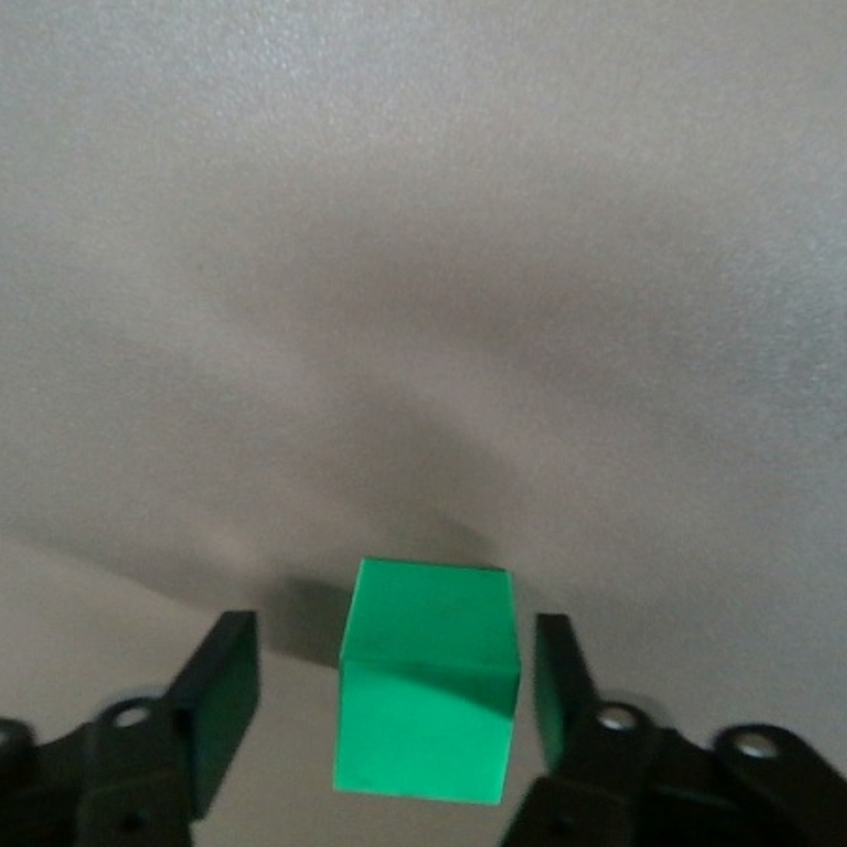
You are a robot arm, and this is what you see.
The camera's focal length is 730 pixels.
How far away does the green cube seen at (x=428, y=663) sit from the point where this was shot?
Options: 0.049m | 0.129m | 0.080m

0.129m

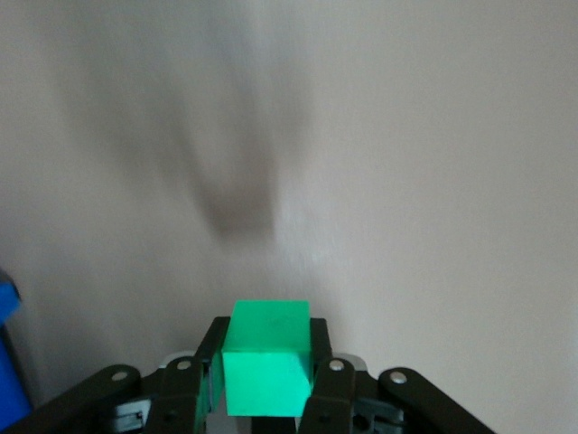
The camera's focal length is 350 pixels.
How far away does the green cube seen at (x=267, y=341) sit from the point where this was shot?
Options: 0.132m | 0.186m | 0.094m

0.132m

